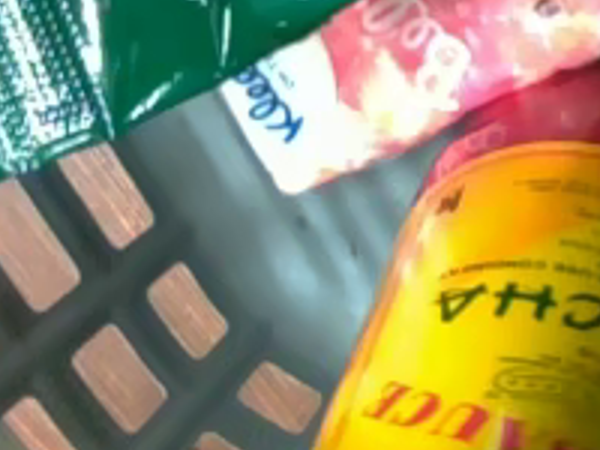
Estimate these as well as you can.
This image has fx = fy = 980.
Seen from the camera, point (x=460, y=280) lies at a depth of 0.112 meters.
Of point (x=454, y=67) and point (x=520, y=226), the more remote from the camera is point (x=454, y=67).
From the lens, point (x=28, y=304) is about 0.192 meters away.
Of point (x=568, y=376) and point (x=373, y=268), the one farther from the camera is point (x=373, y=268).
Measured from the camera, point (x=88, y=430) is 0.193 meters away.
Measured in 3D, the distance from point (x=568, y=376) to point (x=88, y=430) is 0.119 meters.
